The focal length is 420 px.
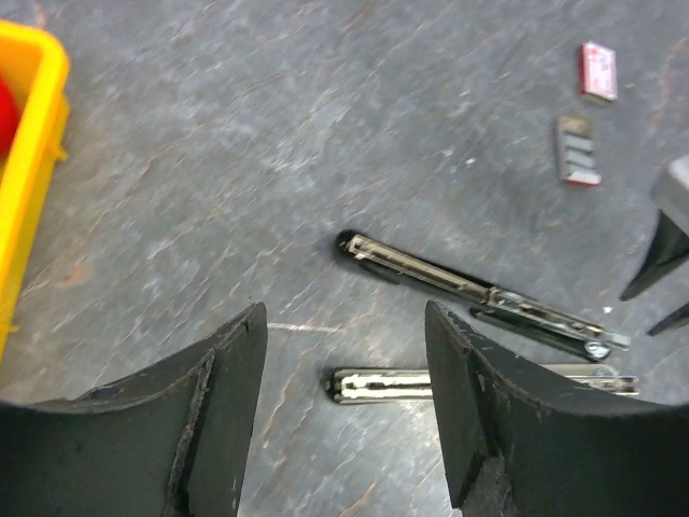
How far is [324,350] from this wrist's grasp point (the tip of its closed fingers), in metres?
0.19

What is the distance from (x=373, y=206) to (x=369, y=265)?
66 millimetres

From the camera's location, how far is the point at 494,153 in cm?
42.6

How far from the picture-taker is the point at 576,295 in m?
0.42

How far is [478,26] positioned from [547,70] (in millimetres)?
94

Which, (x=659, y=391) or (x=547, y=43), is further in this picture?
(x=547, y=43)

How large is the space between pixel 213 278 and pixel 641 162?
48.7 centimetres

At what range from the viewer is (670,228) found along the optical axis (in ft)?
0.90

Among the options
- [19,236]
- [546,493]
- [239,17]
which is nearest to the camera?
[546,493]

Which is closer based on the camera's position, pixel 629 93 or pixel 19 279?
pixel 19 279

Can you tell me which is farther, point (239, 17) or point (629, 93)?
point (629, 93)

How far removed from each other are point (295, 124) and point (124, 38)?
155 mm

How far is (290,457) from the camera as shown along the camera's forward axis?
1.017ft

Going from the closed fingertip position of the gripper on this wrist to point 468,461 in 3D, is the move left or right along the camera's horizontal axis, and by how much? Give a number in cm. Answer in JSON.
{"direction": "right", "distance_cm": 2.9}

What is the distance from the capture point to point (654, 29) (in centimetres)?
54.8

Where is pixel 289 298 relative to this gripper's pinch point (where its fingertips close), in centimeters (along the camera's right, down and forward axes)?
(-4.7, 1.2, 18.6)

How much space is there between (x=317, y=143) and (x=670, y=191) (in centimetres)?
26.0

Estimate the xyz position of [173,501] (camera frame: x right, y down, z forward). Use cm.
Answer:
(-3.1, 4.2, 7.3)

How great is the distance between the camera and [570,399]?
2.63 inches

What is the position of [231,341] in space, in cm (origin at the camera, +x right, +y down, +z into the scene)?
(-3.0, 2.1, 10.6)

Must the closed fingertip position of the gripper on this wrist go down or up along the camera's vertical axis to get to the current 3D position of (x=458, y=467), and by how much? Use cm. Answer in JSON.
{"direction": "down", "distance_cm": 3.3}

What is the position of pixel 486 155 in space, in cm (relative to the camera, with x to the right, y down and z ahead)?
(13.5, -10.4, 42.3)

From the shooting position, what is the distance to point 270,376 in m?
0.32

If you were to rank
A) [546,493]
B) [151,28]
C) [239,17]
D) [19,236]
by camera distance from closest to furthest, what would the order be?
[546,493] < [19,236] < [151,28] < [239,17]

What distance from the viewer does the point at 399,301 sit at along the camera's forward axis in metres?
0.36

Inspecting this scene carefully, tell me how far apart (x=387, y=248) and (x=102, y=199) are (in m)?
0.22

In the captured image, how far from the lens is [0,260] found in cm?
23.4
